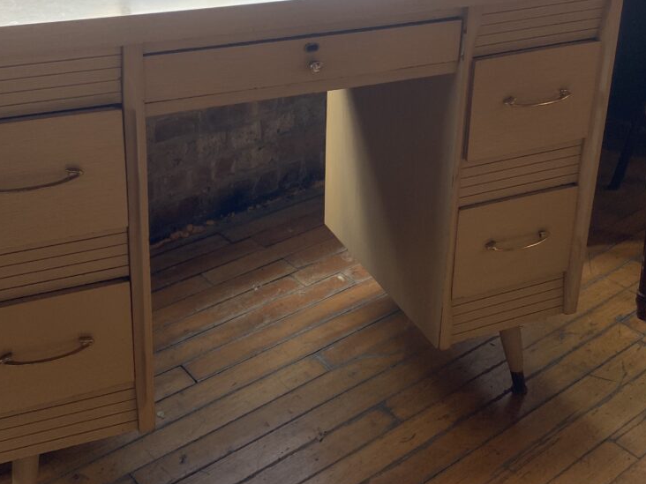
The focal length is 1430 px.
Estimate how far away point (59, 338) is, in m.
2.051
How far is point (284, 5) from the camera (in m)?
1.990
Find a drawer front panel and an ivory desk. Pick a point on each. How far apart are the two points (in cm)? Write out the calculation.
Drawer front panel: pixel (300, 59), depth ≈ 204.6 cm
Ivory desk: pixel (213, 33), depth ≈ 196.1 cm
Difference in the image plane ≈ 12.5 cm
Depth difference = 204.6 − 196.1 = 8.5 cm
Straight-line distance = √(difference in the image plane² + depth difference²) = √(12.5² + 8.5²) = 15.1 cm
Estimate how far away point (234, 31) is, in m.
1.976
